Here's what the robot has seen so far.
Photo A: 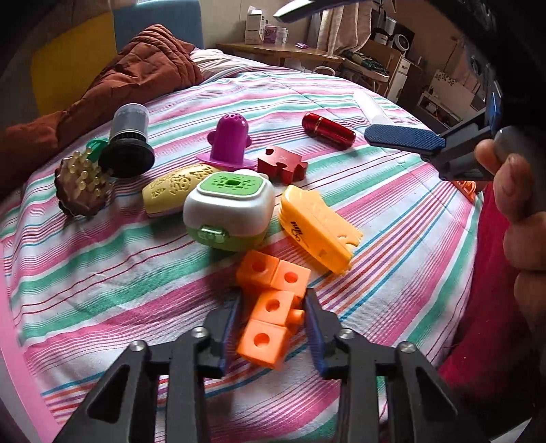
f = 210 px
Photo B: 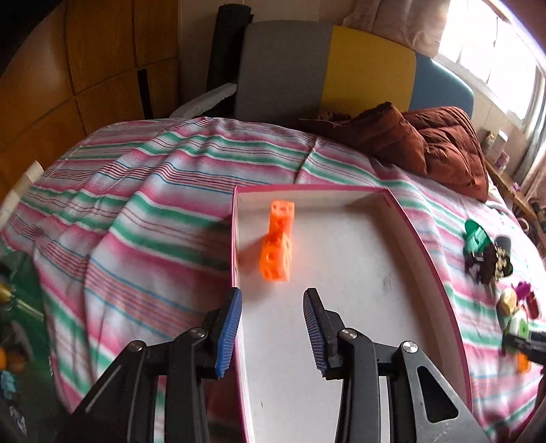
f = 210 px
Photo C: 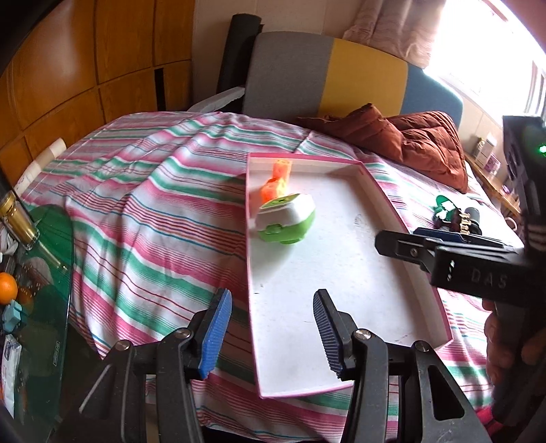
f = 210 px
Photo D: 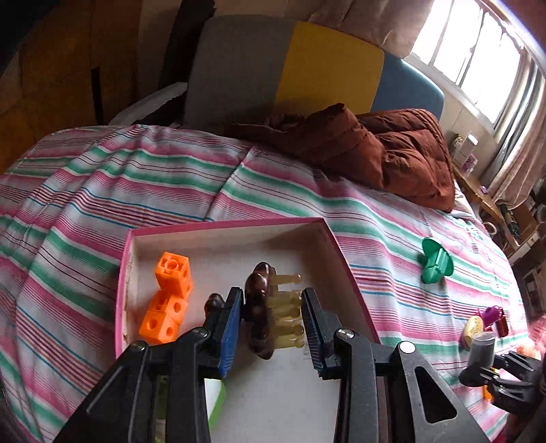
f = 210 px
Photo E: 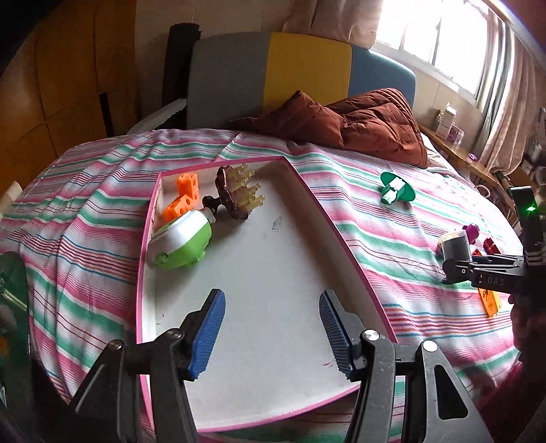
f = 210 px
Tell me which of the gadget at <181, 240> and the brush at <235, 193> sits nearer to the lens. The gadget
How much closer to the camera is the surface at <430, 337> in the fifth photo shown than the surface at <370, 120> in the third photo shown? 21.0 cm
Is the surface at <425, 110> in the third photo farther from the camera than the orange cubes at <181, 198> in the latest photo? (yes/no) Yes
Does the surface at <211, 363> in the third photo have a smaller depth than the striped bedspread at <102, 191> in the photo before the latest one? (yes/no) Yes
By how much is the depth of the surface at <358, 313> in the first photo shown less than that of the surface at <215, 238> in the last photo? 9.7 cm
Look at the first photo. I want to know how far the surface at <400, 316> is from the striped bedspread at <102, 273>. 22.4 cm
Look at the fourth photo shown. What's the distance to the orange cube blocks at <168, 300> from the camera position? 13.1 cm
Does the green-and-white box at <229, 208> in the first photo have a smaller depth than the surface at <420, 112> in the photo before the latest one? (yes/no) Yes
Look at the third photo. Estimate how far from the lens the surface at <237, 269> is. 19.6 cm
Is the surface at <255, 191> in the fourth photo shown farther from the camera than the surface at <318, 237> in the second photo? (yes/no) Yes
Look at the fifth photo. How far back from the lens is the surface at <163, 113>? 65.4 cm
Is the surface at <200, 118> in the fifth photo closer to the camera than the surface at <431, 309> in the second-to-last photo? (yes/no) No
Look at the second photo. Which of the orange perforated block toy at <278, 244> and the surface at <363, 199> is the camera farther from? The surface at <363, 199>
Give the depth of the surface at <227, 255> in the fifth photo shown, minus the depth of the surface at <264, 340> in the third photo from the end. 5.2 cm
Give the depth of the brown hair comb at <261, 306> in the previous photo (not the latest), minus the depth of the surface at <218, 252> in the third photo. -10.9 cm
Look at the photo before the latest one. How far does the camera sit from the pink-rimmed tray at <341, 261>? 18.1 cm
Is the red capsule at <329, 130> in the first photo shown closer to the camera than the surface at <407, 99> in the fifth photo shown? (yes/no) Yes
